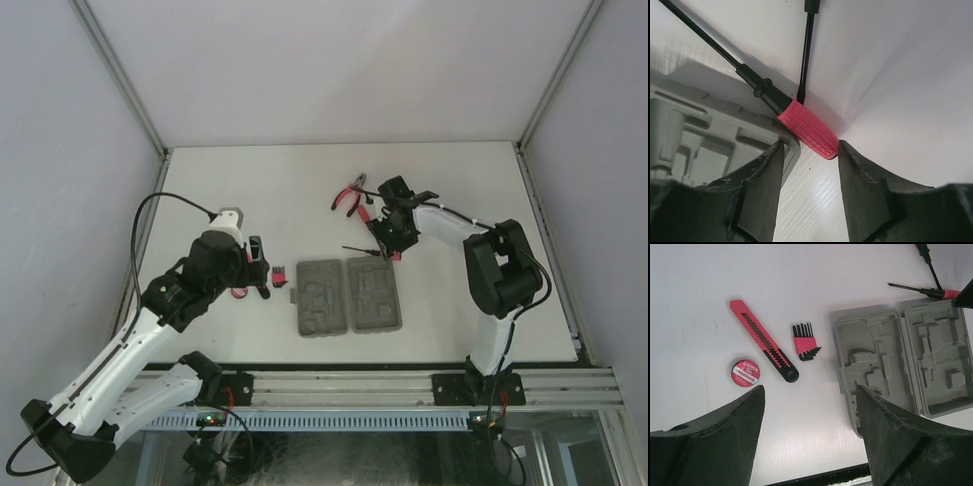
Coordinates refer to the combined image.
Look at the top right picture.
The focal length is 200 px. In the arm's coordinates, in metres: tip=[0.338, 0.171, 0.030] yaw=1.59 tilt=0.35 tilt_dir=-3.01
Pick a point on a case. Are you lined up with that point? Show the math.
Case: at (705, 126)
Spot straight below the gripper: (811, 139)
Error right in the image: about -0.087 m
Error up in the image: about 0.004 m
Image right, in the arm's axes = (cos(yaw), sin(yaw)) = (cos(1.59), sin(1.59)) = (-0.019, 1.000)
Image up, in the arm's axes = (-sin(yaw), cos(yaw)) = (-1.000, -0.019)
Move = error right * image right + error up * image up = -0.087 * (-0.019, 1.000) + 0.004 * (-1.000, -0.019) = (-0.002, -0.087) m
New position = tip + move = (0.338, 0.171) + (-0.002, -0.087) = (0.336, 0.084) m
Length of the move = sqrt((-0.002)^2 + (-0.087)^2) = 0.087 m
Lined up (within 0.02 m)? 0.087 >= 0.02, so no
